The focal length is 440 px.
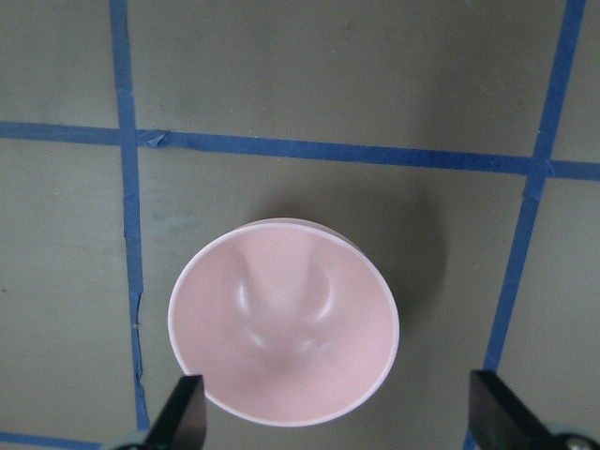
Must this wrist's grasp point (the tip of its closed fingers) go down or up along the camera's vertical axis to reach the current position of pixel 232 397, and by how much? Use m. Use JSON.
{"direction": "down", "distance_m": 0.039}

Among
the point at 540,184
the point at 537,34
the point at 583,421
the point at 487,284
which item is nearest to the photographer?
the point at 537,34

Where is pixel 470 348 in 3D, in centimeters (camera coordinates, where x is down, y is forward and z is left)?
(7.9, 28.1, -10.9)

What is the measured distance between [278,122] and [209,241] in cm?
8.5

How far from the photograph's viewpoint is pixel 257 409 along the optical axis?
24.7cm

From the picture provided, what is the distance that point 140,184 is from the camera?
26.1 cm

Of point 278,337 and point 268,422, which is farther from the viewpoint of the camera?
point 278,337

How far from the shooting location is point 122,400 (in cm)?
31.3

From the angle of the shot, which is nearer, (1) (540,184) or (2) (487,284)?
(1) (540,184)

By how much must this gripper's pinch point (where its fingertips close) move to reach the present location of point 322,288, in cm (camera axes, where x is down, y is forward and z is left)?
(-2.0, 10.9, -0.1)

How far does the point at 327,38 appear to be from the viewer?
9.01 inches

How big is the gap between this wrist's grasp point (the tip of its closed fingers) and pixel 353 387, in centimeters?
8.9

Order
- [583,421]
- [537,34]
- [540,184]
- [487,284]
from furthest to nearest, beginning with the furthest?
[583,421], [487,284], [540,184], [537,34]

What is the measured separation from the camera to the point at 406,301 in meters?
0.274

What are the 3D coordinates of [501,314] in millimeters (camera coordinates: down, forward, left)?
(55, 272, -125)

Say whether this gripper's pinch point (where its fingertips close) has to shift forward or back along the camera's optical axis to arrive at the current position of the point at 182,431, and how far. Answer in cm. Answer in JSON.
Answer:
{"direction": "back", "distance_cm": 4.2}

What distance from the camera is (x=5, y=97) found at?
0.818 feet

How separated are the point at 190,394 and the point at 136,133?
0.171m

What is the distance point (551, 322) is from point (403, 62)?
0.184 meters

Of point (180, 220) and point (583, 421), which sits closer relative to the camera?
point (180, 220)

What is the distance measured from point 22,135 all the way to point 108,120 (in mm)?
55

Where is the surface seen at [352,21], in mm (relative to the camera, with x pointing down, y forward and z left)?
(-107, 226, -26)

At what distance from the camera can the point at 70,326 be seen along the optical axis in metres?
0.296

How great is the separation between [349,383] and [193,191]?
143 millimetres

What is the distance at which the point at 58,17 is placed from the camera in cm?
23.4

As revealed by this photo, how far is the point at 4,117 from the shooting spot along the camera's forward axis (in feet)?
0.831

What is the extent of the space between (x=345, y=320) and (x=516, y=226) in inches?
4.49
